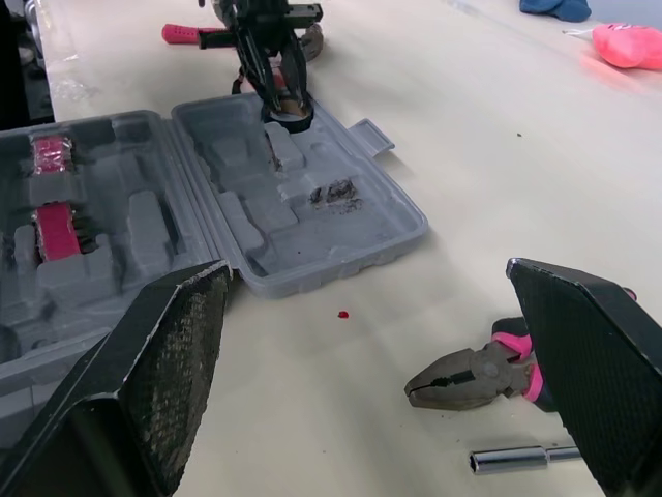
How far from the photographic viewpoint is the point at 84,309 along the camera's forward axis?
8.13 inches

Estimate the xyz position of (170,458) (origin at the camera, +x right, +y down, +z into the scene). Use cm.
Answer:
(-2.7, 3.4, 6.6)

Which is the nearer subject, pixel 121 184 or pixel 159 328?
pixel 159 328

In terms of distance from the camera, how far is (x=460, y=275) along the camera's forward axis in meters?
0.24

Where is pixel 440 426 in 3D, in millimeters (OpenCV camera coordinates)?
(49, 82, 187)

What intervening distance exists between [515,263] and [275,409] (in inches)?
5.26

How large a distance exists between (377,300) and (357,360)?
0.04 m

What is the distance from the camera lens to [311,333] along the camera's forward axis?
0.22m

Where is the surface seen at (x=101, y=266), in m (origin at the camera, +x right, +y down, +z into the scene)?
(-0.127, 0.009, 0.219)

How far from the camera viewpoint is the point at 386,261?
0.808ft

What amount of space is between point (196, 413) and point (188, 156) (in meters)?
0.24

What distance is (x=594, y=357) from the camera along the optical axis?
0.07m

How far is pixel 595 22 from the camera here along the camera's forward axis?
1.932 ft

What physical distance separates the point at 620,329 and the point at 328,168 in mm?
249

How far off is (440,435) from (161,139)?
0.26m

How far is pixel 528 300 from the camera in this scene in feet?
0.31

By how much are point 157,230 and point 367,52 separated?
34.4 cm

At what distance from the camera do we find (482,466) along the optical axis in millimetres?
175

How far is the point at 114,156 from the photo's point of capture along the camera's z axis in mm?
295

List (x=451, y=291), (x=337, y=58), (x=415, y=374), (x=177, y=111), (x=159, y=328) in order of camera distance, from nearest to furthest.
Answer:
(x=159, y=328)
(x=415, y=374)
(x=451, y=291)
(x=177, y=111)
(x=337, y=58)

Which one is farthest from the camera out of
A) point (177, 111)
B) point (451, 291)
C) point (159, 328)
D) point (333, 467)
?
point (177, 111)

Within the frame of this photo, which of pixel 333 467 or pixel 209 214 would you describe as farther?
pixel 209 214

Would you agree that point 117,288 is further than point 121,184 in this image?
No
